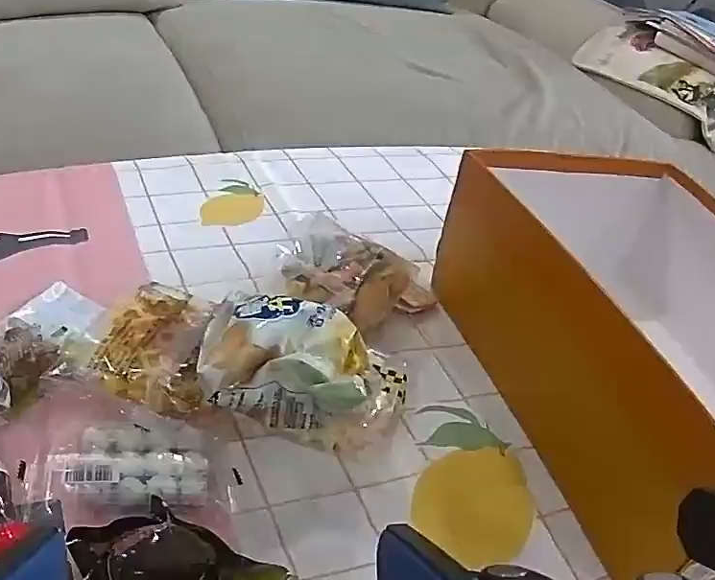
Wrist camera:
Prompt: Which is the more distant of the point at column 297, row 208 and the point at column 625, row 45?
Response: the point at column 625, row 45

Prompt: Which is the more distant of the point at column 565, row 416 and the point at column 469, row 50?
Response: the point at column 469, row 50

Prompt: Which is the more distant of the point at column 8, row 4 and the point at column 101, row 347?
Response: the point at column 8, row 4

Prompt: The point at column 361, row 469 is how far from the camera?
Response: 15.0 inches

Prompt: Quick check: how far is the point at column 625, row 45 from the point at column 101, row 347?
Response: 45.3 inches

